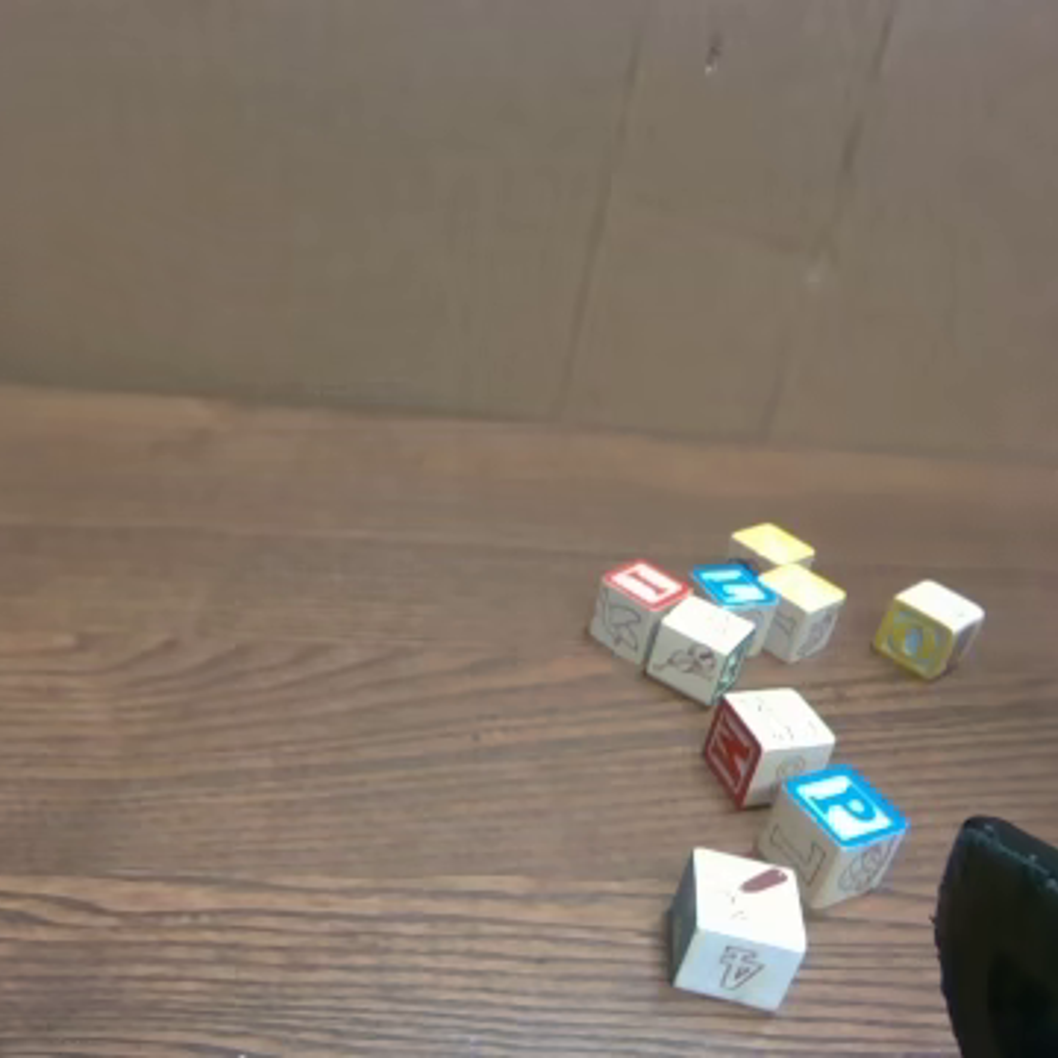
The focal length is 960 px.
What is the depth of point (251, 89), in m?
0.526
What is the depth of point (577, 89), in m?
0.536
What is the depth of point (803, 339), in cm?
62.1
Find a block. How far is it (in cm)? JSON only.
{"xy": [739, 941], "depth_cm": 26.3}
